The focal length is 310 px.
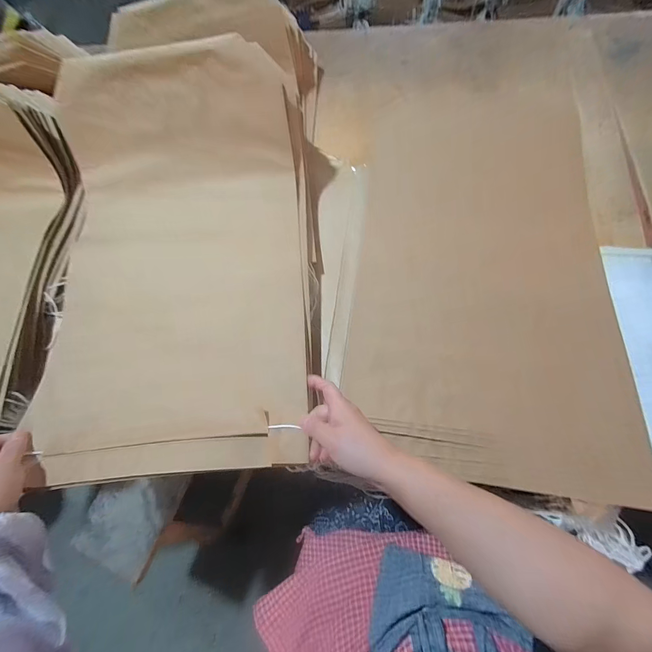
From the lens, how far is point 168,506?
0.614 metres

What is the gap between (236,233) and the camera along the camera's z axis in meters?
0.506

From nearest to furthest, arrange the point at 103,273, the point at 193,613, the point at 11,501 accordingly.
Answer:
the point at 11,501
the point at 103,273
the point at 193,613

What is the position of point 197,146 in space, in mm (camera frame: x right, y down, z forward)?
(-207, -290, 495)

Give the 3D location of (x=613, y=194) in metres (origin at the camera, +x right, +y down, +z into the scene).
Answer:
(0.510, -0.234, 0.544)

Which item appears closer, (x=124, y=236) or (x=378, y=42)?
(x=124, y=236)

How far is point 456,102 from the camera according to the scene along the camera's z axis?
686mm

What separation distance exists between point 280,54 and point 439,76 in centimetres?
37.5

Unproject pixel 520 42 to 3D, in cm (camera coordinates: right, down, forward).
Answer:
(44.9, -65.5, 70.9)

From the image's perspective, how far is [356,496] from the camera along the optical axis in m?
0.470

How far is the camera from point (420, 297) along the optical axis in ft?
1.589

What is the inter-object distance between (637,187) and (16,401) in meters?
1.071

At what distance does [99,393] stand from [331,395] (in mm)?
324

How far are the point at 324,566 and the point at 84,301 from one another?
525 millimetres

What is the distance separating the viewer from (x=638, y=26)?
711 mm

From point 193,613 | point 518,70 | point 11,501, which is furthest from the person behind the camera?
point 193,613

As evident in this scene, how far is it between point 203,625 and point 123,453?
930 millimetres

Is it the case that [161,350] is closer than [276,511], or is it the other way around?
[161,350]

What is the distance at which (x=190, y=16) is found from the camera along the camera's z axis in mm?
587

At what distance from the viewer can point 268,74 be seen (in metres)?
0.461

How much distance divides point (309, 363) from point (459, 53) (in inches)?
33.45

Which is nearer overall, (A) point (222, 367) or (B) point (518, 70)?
(A) point (222, 367)

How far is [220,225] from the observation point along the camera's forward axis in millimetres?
514
